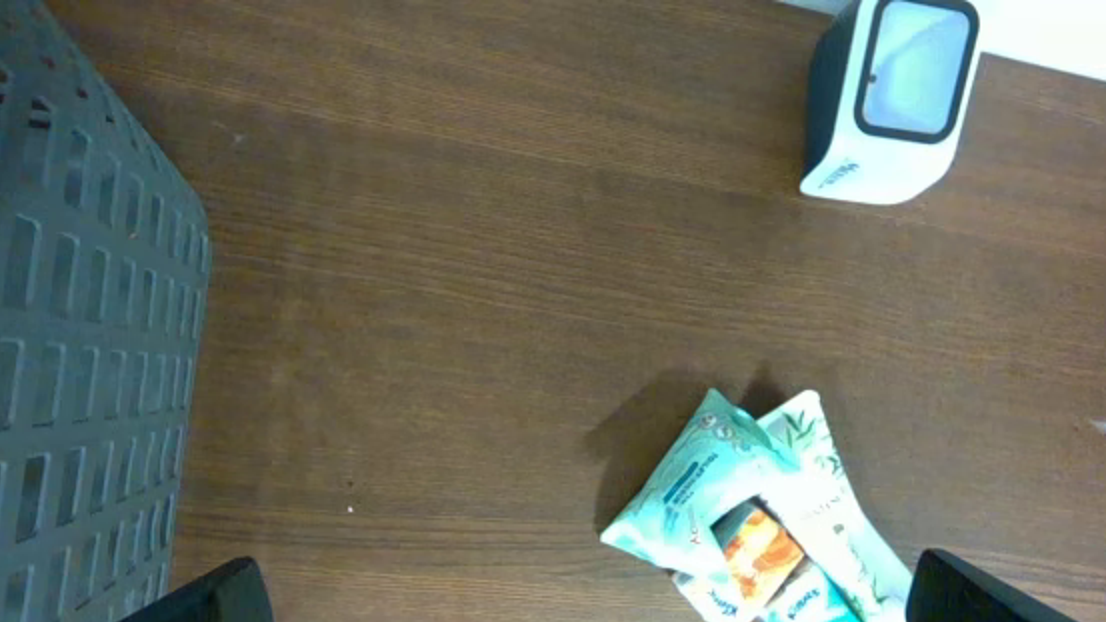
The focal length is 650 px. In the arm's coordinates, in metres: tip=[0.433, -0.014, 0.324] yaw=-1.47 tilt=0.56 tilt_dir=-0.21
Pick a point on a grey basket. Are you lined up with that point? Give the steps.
Grey basket: at (79, 217)
Spot straight below the gripper: (494, 450)
Gap right in the picture ≈ -0.152 m
Gap up in the picture ≈ 0.091 m
Picture right, in the arm's axes = (cos(yaw), sin(yaw)) = (cos(-1.47), sin(-1.47)) = (0.101, -0.995)
Picture up, in the arm's axes = (-sin(yaw), cos(yaw)) = (0.995, 0.101)
Move = gap right × picture right + gap up × picture up = -0.152 × (0.101, -0.995) + 0.091 × (0.995, 0.101) = (0.075, 0.160) m
Goal = tip + move = (0.433, -0.014) + (0.075, 0.160) = (0.508, 0.146) m
Distance to move = √(0.075² + 0.160²) = 0.177 m
Lined up (within 0.02 m)? 0.177 ≥ 0.02, so no
